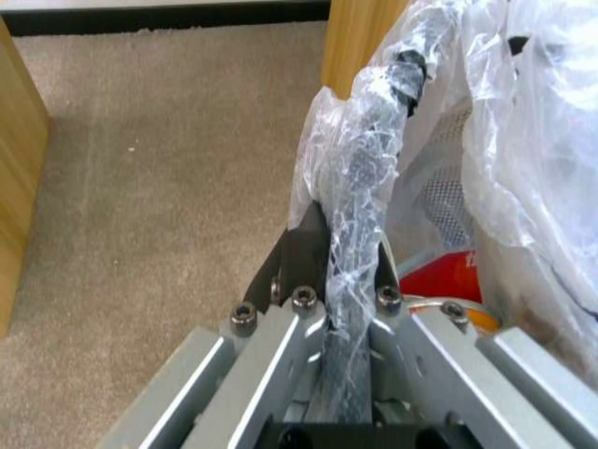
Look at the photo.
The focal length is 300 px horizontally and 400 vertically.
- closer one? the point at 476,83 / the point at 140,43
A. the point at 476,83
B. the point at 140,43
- A.
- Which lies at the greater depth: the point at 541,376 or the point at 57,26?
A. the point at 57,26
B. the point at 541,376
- A.
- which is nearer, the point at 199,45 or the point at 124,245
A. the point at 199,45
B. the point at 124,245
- B.
